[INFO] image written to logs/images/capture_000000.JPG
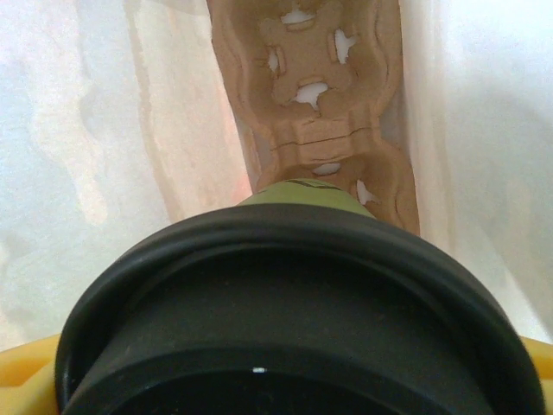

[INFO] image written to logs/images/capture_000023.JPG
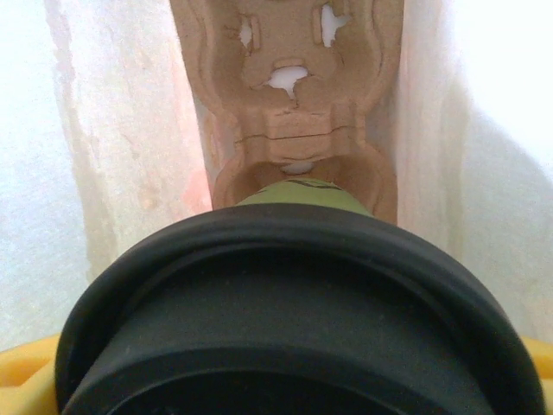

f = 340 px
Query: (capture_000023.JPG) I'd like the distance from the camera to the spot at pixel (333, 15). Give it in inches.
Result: 5.3 inches
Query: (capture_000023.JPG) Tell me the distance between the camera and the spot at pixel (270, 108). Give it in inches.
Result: 5.8 inches
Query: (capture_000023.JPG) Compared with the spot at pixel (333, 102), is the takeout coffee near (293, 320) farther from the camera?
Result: no
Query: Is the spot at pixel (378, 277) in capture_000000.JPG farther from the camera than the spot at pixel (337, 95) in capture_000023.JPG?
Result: no
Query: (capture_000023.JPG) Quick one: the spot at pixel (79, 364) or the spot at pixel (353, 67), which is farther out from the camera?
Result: the spot at pixel (353, 67)
